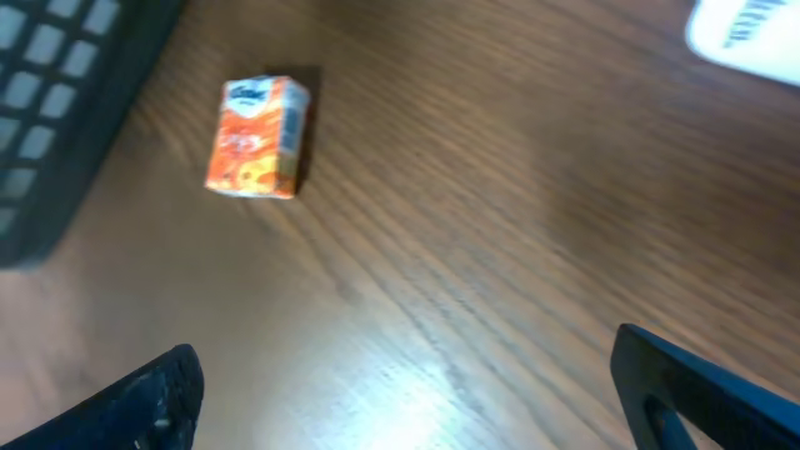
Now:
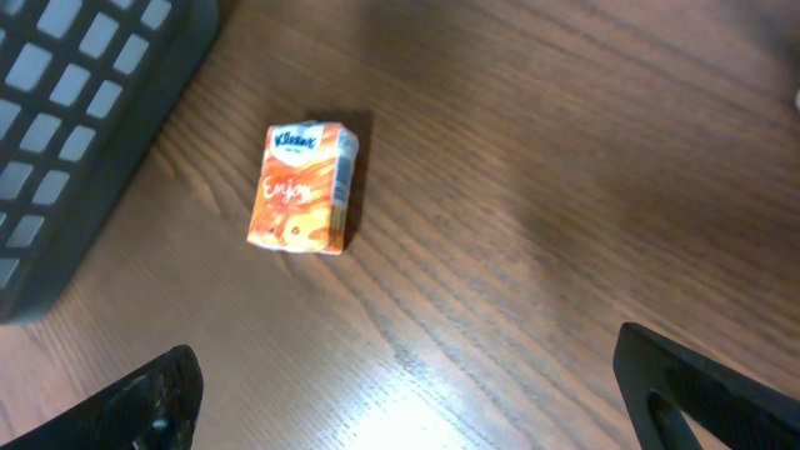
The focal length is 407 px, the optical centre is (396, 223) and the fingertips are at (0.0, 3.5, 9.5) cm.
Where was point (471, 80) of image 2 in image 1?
[409, 32]
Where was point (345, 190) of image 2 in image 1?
[294, 140]
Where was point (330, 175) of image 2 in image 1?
[276, 125]
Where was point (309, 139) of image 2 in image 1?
[260, 92]
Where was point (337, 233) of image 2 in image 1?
[284, 178]
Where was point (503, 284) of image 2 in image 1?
[428, 221]
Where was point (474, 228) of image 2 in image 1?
[405, 170]
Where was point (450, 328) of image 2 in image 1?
[383, 263]
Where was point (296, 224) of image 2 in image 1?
[248, 169]
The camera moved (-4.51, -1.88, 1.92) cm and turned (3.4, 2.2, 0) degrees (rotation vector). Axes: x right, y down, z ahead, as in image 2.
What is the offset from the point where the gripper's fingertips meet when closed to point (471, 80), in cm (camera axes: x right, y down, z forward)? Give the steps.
Match in image 1: (409, 32)
Lens distortion: small
Without the rotation = (409, 32) rotated by (-3.4, -2.2, 0) degrees = (393, 61)
Parallax in x = 393 − 471 = -78 px
Pixels from centre = 393 − 396 = -3 px
Depth = (focal length × move right − pixels from centre × move ahead) / parallax = (407 × (-4.51) − (-3) × 1.92) / (-78) = (-1835.57 − (-5.76)) / (-78) = -1829.81 / (-78) = 23.5 cm
Right of the camera = (x − centre x) × depth / focal length = (471 − 396) × 23.5 / 407 = 4.3 cm
Down from the camera = (y − centre y) × depth / focal length = (80 − 223) × 23.5 / 407 = -8.3 cm
From the fingertips = (right, down, depth) − fingertips = (4.3, -8.3, 23.5) − (0.0, 3.5, 9.5) = (4.3, -11.8, 14.0) cm
Between the fingers? no
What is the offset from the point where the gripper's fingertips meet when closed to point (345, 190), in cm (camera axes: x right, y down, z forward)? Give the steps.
Match in image 1: (294, 140)
Lens distortion: small
Without the rotation = (294, 140) rotated by (-3.4, -2.2, 0) degrees = (278, 164)
Parallax in x = 278 − 345 = -67 px
Pixels from centre = 278 − 396 = -118 px
Depth = (focal length × move right − pixels from centre × move ahead) / parallax = (407 × (-4.51) − (-118) × 1.92) / (-67) = (-1835.57 − (-226.56)) / (-67) = -1609.01 / (-67) = 24.0 cm
Right of the camera = (x − centre x) × depth / focal length = (345 − 396) × 24.0 / 407 = -3.0 cm
Down from the camera = (y − centre y) × depth / focal length = (190 − 223) × 24.0 / 407 = -1.9 cm
From the fingertips = (right, down, depth) − fingertips = (-3.0, -1.9, 24.0) − (0.0, 3.5, 9.5) = (-3.0, -5.4, 14.5) cm
Between the fingers? no
